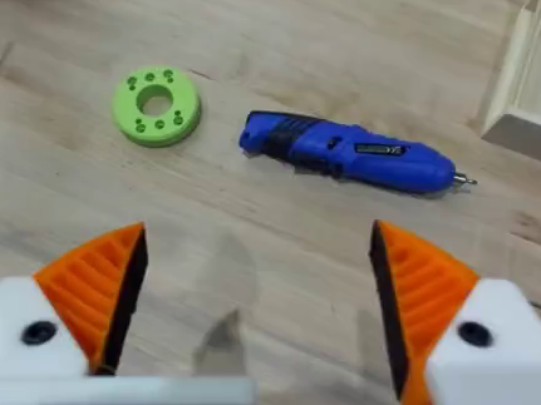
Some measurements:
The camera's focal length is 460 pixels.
The span of the blue screwdriver along its longest direction is 22.1 cm.
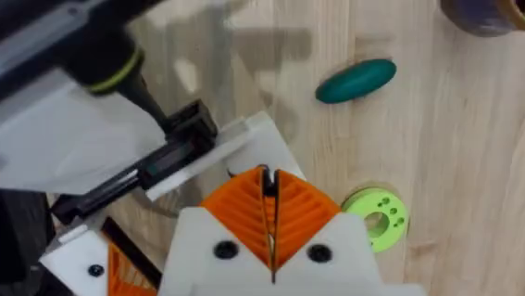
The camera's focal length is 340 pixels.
The span of the dark green oblong vegetable along its longest direction is 8.9 cm.
